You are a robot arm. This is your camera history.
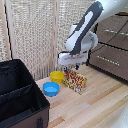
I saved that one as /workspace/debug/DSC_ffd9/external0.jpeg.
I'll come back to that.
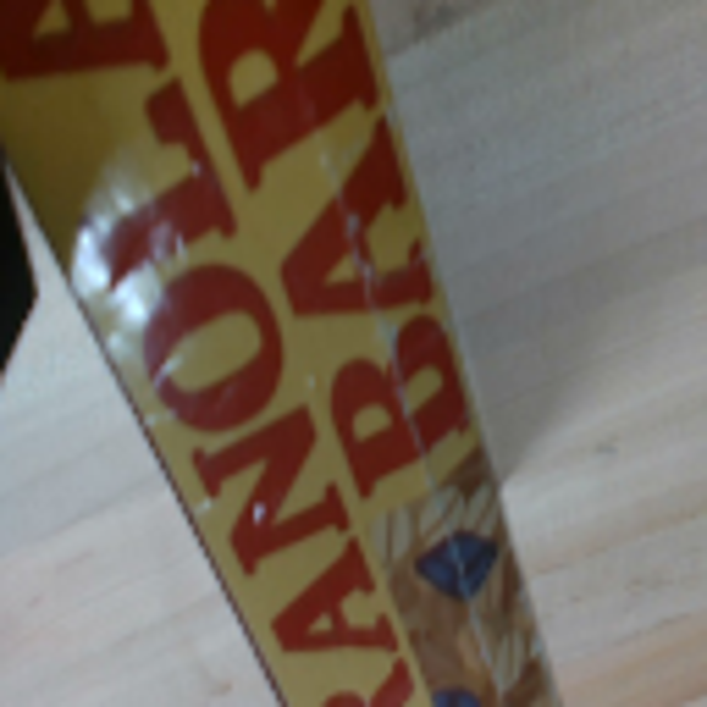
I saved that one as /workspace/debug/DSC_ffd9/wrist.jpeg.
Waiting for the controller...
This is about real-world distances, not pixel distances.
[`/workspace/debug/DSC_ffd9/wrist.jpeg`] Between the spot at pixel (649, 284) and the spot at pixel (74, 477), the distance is eighteen centimetres.
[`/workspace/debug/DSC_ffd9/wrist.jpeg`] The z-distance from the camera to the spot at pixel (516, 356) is twenty centimetres.
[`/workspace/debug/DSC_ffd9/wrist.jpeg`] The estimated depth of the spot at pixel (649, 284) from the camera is twenty centimetres.
